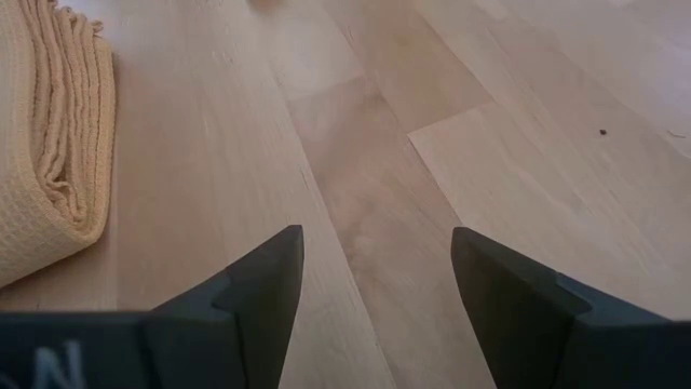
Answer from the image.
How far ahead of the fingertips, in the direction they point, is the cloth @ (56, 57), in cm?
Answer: ~10.1 centimeters
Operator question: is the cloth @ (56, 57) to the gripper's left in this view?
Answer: Yep
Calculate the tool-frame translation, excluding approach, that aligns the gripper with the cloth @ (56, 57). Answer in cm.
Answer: 16.6 centimeters left / 6.0 centimeters up
